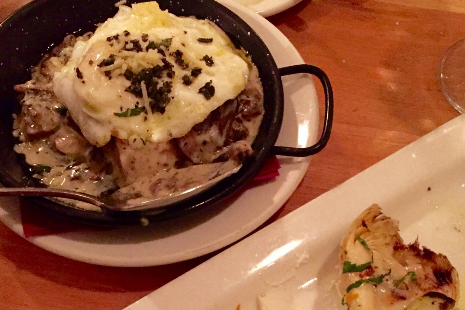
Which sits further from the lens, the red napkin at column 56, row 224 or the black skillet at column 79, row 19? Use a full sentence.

Between the red napkin at column 56, row 224 and the black skillet at column 79, row 19, the one that lies farther from the camera is the black skillet.

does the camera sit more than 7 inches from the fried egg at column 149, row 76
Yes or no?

yes

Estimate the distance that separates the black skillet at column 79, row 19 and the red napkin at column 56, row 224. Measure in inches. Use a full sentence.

The distance of the black skillet at column 79, row 19 from the red napkin at column 56, row 224 is about 5.6 inches.

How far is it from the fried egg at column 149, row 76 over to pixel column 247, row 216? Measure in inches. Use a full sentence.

The fried egg at column 149, row 76 and pixel column 247, row 216 sit about 3.5 inches from each other.

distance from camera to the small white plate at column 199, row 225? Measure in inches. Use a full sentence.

The small white plate at column 199, row 225 appears at a camera distance of 15.1 inches.

